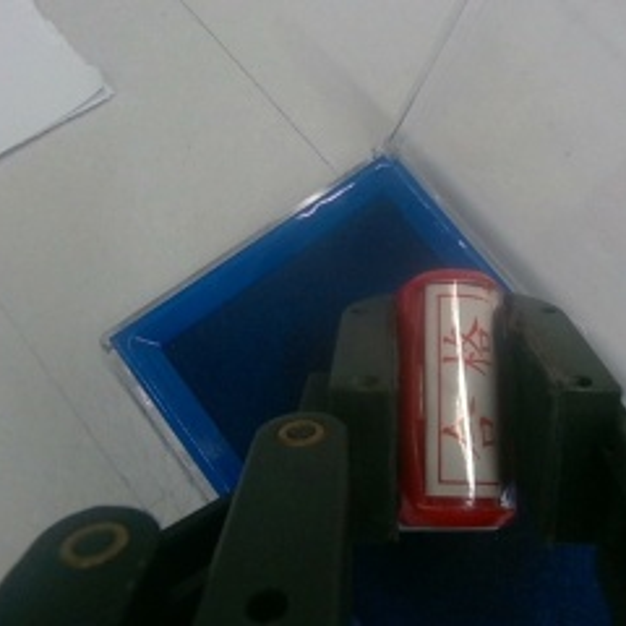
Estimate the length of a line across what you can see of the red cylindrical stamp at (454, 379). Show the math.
Physical span ≈ 4.2 cm
Endpoints: (453, 269), (456, 528)
Span in pixels = sqrt((456 - 453)^2 + (528 - 269)^2) = 259 px
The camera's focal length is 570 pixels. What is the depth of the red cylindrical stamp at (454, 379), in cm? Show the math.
Distance from the camera = focal length * physical span / span in pixels = 570 * 4.2 / 259 = 9.2 cm
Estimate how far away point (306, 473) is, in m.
0.063
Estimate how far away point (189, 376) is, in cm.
12.7
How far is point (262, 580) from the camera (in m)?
0.049
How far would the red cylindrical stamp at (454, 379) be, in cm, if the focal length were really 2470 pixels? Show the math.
Distance from the camera = focal length * physical span / span in pixels = 2470 * 4.2 / 259 = 40.1 cm
